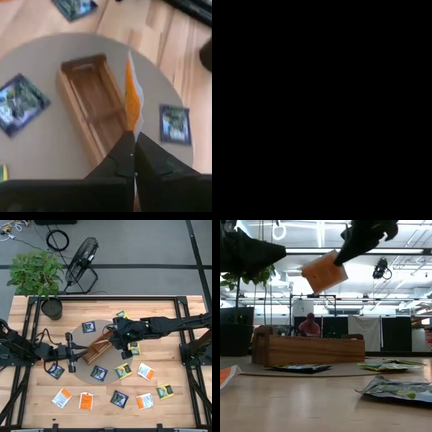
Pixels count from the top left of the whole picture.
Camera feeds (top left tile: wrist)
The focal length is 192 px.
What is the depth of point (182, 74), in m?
0.421
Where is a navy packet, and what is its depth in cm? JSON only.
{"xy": [13, 105], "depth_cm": 27.4}
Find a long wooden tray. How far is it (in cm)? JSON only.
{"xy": [96, 109], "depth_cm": 31.4}
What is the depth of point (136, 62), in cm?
38.4
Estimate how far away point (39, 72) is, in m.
0.307
